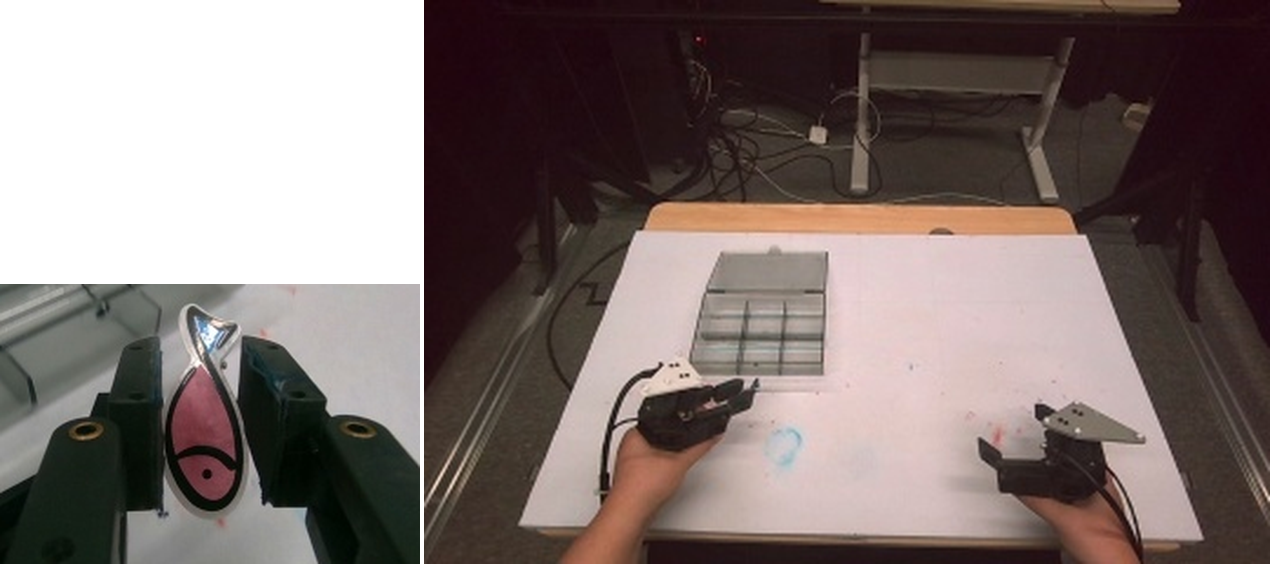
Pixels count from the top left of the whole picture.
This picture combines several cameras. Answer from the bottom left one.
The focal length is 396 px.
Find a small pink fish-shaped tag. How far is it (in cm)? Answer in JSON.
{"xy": [208, 442], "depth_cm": 9.3}
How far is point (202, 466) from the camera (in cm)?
9.2
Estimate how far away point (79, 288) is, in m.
0.193
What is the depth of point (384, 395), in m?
0.186
